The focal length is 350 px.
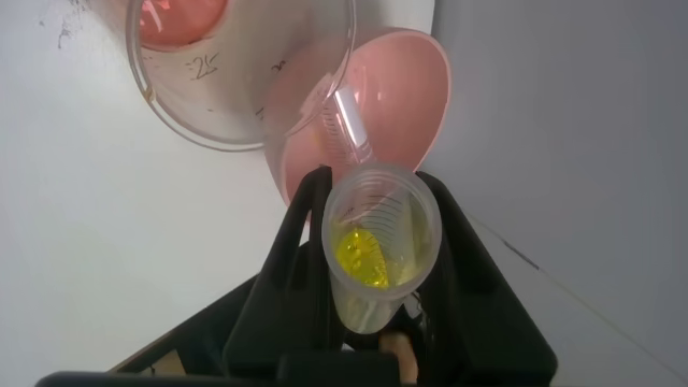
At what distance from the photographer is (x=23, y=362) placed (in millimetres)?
261

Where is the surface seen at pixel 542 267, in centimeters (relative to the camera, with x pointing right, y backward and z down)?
(21.7, -37.4, 7.5)

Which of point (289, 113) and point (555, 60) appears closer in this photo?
point (289, 113)

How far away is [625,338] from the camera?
0.332 m

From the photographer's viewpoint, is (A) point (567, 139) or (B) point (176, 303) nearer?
(A) point (567, 139)

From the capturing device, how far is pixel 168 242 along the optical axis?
0.912 ft

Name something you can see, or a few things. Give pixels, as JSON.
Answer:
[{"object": "yellow tube", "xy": [378, 253]}]

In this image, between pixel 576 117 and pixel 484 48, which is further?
pixel 484 48

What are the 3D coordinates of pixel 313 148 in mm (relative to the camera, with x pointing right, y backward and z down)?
(-24, -301, -42)

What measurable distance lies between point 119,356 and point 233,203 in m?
0.186

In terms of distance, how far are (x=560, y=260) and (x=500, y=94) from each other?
0.590ft

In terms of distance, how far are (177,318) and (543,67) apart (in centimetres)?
39.0

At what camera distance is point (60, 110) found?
179 millimetres

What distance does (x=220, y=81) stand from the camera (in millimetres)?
224

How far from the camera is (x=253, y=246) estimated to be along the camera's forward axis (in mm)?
351

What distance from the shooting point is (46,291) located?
0.778ft

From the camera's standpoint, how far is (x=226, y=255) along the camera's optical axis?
1.091ft

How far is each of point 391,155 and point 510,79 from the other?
115 mm
